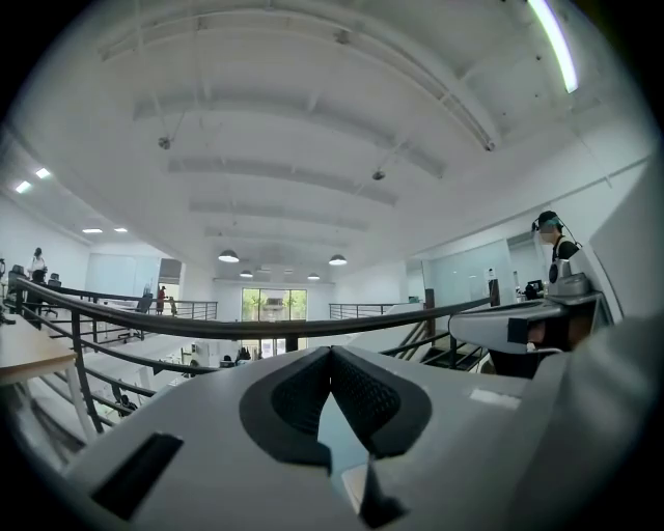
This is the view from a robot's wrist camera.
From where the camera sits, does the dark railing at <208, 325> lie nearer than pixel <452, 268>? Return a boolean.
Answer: true
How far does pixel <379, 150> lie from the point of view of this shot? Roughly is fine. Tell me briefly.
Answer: About 2.5 meters.
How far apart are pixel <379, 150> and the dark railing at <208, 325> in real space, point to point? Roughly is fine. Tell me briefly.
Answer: About 3.4 meters.
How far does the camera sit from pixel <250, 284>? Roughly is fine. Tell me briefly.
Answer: Estimated at 6.8 meters.
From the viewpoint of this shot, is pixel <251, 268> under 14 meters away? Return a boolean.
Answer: true
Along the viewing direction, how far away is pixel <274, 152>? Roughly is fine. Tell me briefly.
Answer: Roughly 2.5 meters.
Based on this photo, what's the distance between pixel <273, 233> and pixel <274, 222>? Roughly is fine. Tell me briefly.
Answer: Estimated: 0.7 meters.
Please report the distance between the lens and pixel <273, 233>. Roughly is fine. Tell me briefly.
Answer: Somewhere near 5.2 meters.
